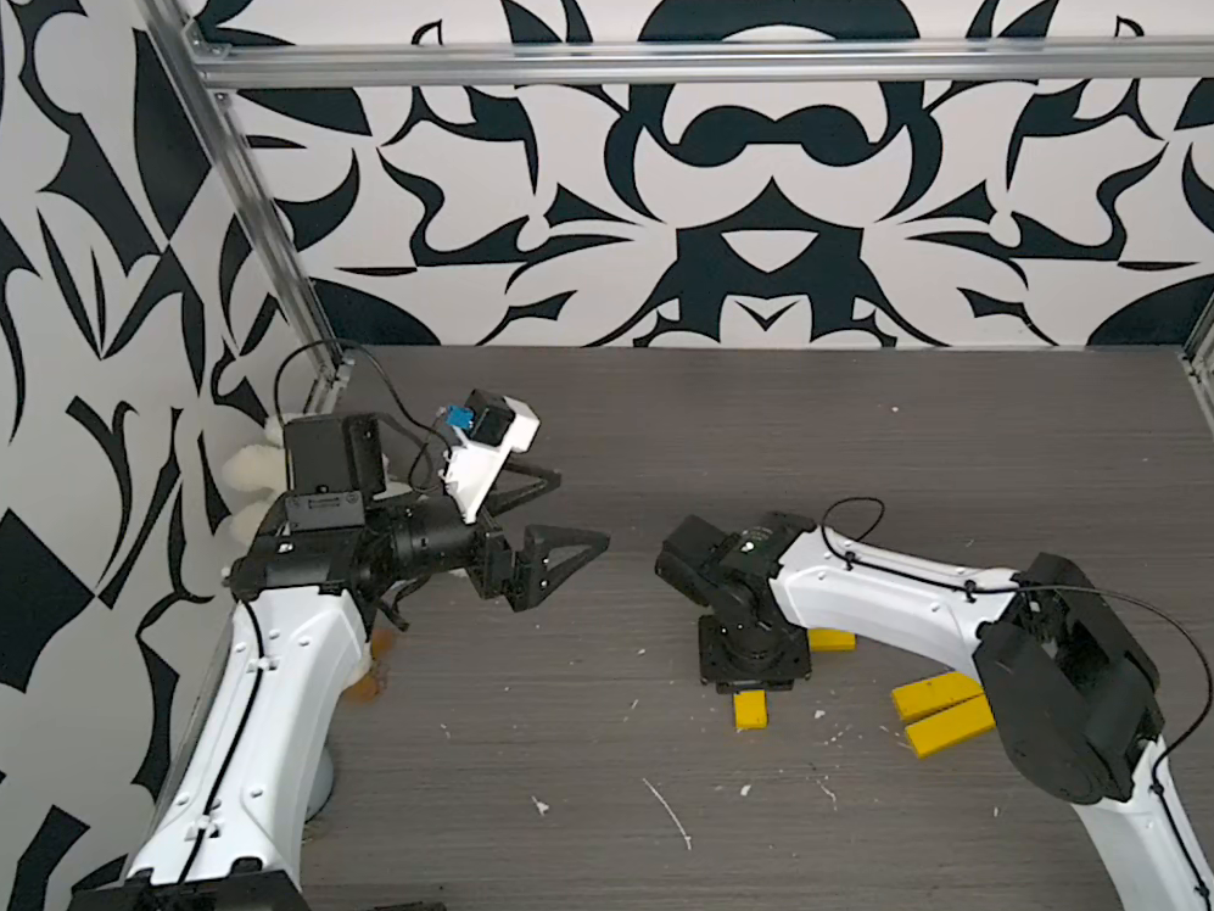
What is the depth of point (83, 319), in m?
0.81
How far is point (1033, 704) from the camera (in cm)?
52.7
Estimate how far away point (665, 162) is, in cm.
106.1
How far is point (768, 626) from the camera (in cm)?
70.5
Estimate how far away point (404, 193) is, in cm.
108.4
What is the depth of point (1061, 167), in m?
1.06
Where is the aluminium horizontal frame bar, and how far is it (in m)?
(401, 61), 0.949 m
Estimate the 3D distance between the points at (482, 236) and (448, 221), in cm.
4.4
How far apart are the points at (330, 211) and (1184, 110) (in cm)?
97.8
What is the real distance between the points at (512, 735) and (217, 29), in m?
0.77
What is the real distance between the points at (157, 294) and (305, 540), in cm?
49.2
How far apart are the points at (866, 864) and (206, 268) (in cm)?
92.7
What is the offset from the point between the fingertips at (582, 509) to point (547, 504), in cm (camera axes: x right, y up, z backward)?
-3.2, 0.3, -1.6
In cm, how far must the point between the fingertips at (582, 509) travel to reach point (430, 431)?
15.8
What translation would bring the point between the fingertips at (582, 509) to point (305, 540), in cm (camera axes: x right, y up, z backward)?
-14.6, -0.7, 17.8
